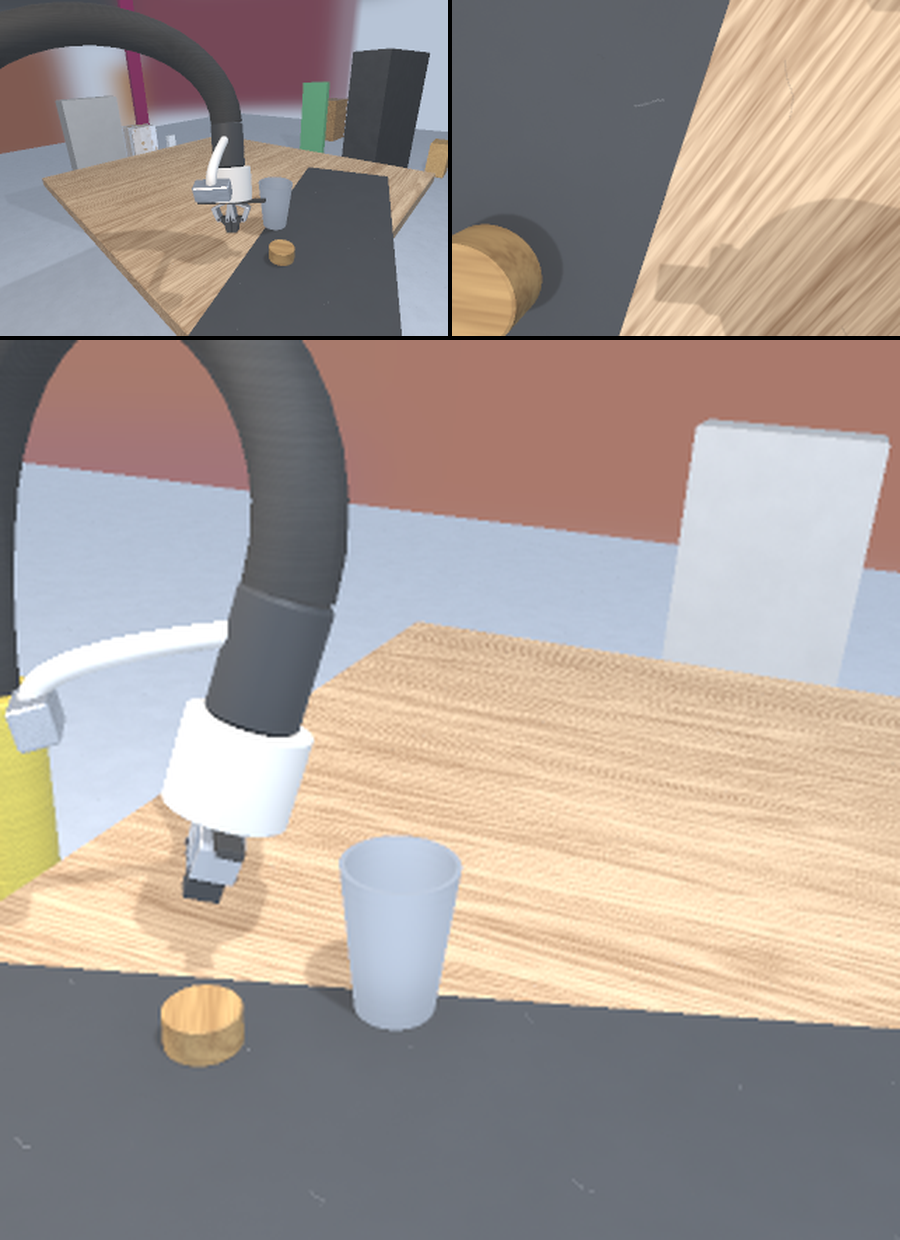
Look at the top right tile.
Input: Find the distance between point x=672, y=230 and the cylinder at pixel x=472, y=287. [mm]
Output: about 74 mm
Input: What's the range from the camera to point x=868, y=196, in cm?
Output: about 13.8 cm
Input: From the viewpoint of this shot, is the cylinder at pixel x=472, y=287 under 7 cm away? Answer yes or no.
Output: no
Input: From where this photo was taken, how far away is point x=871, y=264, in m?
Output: about 0.143 m
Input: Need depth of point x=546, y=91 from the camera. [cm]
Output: about 14.5 cm
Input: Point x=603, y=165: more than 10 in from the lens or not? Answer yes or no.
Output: no
